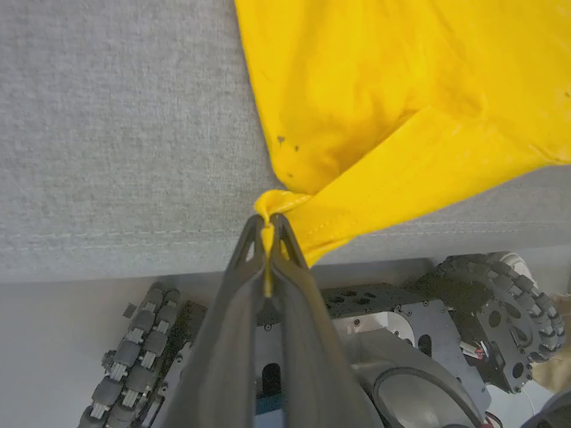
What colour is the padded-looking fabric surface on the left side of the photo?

Grey

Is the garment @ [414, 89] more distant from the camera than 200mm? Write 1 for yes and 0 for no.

0

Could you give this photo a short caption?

Robot gripper pinching yellow fabric

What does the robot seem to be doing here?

It seems to be gripping a piece of yellow cloth by its edge, perhaps to move or fold it.

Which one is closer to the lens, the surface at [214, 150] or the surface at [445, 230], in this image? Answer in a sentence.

Between the surface at [214, 150] and the surface at [445, 230], the one more in the foreground is the surface at [214, 150].

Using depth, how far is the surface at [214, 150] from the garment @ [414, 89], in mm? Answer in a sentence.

The distance from the surface at [214, 150] to the garment @ [414, 89] is 96mm.

